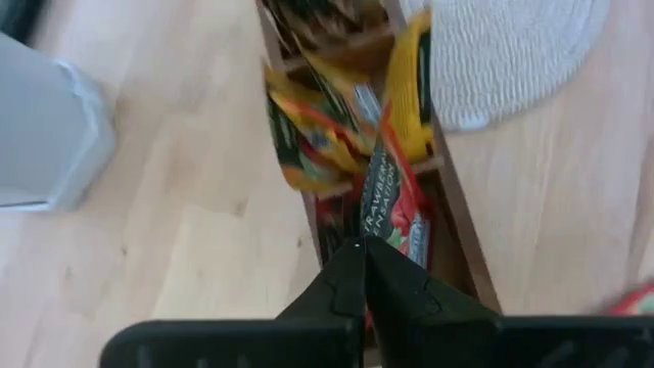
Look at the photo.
(1) Is pixel column 528, row 241 nearer the camera than pixel column 50, row 262 is? Answer in JSON.
Solution: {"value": true}
(2) In terms of distance from the camera, by what margin does pixel column 260, row 58 exceed pixel column 480, row 102 in centimeters? Answer in JSON.
Solution: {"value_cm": 4}
(3) What's the camera's distance to pixel column 626, row 155 in centimeters? Answer in JSON.
Solution: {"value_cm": 19}
(4) Estimate the true distance between pixel column 50, row 262 and pixel column 136, row 28. Answer in centimeters. Answer in JSON.
Solution: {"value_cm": 21}
